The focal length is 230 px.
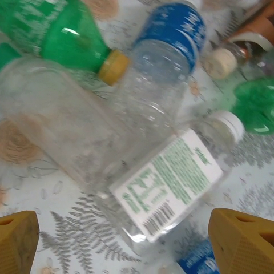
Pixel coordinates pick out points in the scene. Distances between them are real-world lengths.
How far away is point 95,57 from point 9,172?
0.413 feet

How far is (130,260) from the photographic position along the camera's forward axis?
21.3cm

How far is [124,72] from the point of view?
19.7 cm

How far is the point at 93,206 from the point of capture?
8.25 inches

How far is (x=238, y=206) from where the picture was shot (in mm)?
263

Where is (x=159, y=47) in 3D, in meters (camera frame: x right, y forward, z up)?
(0.019, 0.196, 0.078)

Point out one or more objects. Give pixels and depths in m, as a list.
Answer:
- white label [167, 183]: 0.194 m

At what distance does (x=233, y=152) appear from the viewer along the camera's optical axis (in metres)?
0.274

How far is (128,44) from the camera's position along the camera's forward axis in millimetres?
250

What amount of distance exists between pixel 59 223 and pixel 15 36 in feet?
0.537

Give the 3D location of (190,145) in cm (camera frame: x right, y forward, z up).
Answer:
(4.8, 20.7, -0.8)

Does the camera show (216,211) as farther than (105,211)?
No

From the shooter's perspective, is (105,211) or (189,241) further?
(189,241)

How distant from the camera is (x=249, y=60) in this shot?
0.271m

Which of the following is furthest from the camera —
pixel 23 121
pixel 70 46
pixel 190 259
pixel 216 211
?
pixel 190 259

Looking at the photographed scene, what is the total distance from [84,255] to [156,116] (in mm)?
140

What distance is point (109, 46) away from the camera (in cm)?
24.2

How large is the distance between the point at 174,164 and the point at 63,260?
0.425 feet
